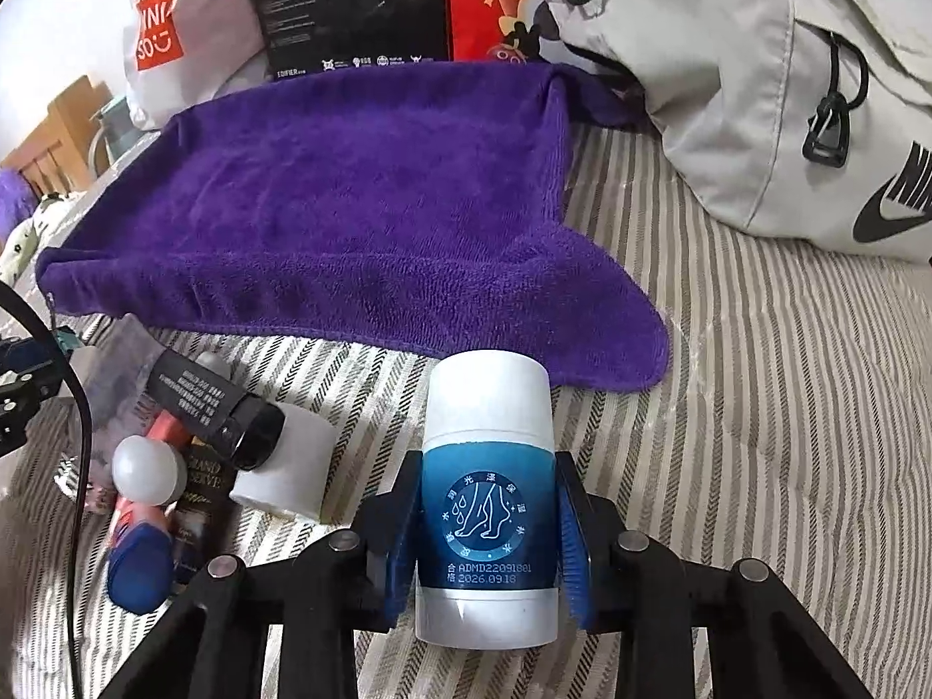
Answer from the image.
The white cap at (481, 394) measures three centimetres across.
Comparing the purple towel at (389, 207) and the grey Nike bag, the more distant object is the purple towel.
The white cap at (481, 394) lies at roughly ten centimetres from the camera.
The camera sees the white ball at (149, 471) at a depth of nine centimetres.
